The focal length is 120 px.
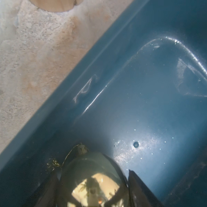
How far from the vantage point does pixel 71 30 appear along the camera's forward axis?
118mm

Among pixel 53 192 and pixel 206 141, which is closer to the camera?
pixel 53 192

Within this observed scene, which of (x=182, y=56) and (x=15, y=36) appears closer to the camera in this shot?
(x=15, y=36)

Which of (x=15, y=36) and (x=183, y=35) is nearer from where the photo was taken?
(x=15, y=36)

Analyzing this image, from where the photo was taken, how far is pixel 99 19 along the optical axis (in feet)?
0.40

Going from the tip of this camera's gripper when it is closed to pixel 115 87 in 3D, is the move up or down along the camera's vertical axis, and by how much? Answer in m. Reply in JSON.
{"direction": "up", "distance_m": 0.070}

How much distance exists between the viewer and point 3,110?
10.6 centimetres

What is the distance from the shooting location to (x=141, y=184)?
0.08 meters

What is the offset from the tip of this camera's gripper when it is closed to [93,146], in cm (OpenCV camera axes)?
(-0.2, -1.3, 2.5)

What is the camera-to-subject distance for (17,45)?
0.11 m

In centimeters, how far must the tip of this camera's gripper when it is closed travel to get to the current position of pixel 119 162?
3.9

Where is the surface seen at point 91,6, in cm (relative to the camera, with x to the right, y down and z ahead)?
(-1.3, -9.2, 12.1)

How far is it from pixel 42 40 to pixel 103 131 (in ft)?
0.35

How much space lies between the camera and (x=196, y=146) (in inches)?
5.38

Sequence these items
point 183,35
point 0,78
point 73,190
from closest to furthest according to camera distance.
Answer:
point 73,190 → point 0,78 → point 183,35

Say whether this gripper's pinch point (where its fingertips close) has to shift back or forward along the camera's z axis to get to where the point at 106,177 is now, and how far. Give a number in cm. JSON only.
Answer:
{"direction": "back", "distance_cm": 1.9}

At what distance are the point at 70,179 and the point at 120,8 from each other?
154mm

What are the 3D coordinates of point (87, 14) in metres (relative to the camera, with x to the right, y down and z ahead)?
(-0.017, -0.085, 0.120)

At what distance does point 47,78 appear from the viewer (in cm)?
11.4

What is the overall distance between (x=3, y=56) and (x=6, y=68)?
0.01 meters

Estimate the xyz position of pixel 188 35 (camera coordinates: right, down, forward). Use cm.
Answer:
(8.8, -6.6, 13.2)

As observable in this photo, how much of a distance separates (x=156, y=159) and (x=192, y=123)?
0.06 m

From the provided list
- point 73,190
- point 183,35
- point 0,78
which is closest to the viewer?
point 73,190

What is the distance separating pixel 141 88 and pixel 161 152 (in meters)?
0.07

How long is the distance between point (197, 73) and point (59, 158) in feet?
0.55

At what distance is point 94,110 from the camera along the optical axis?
0.12 meters

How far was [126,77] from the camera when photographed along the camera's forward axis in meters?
0.12
